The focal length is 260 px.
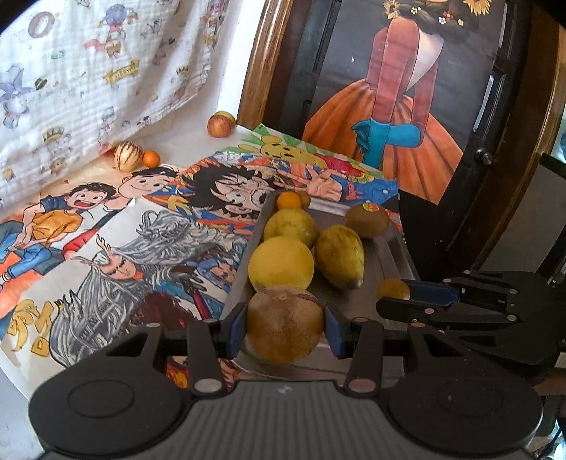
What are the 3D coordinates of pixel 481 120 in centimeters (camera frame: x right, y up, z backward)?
(71.9, 45.7, -67.5)

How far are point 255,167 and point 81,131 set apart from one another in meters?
0.315

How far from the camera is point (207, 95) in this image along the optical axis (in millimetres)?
586

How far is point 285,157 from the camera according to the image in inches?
22.83

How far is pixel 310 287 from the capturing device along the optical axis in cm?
25.4

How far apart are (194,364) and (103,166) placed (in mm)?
414

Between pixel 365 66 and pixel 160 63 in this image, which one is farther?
pixel 365 66

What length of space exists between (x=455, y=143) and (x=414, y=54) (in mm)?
353

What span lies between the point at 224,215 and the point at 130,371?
0.279 meters

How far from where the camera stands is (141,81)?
0.318m

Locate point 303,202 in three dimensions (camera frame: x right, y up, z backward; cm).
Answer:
(2.5, 6.0, -36.7)

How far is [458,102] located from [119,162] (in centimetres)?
100.4

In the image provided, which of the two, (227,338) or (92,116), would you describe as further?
(92,116)

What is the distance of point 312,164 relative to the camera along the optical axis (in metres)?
0.587

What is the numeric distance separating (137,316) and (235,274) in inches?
3.89

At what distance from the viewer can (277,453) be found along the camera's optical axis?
0.120 ft

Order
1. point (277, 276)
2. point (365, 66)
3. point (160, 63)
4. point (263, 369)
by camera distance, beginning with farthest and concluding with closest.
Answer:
1. point (365, 66)
2. point (160, 63)
3. point (277, 276)
4. point (263, 369)

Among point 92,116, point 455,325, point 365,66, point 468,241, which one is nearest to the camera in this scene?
point 455,325

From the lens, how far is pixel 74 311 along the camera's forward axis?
0.480ft

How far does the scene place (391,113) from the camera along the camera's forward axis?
0.764 metres

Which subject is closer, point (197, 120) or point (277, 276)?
point (277, 276)

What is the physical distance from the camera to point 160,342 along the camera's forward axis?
0.079 meters

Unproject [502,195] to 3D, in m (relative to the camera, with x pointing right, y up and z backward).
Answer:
(0.734, 0.168, -0.648)
